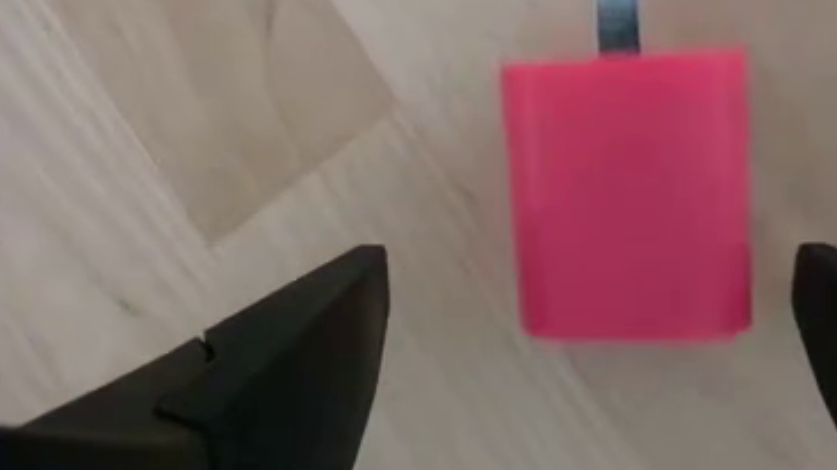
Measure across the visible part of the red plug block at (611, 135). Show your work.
True span ≈ 3.1 cm
Edges: (507, 137), (749, 133)
Apparent span = sqrt((749 - 507)^2 + (137 - 133)^2) = 242 px
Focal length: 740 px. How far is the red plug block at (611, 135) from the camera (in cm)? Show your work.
Distance = focal length * true span / apparent span = 740 * 3.1 / 242 = 9.5 cm
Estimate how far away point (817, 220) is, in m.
0.125
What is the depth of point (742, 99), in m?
0.094
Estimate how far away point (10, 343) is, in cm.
15.5
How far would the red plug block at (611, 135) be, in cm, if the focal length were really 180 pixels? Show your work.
Distance = focal length * true span / apparent span = 180 * 3.1 / 242 = 2.3 cm
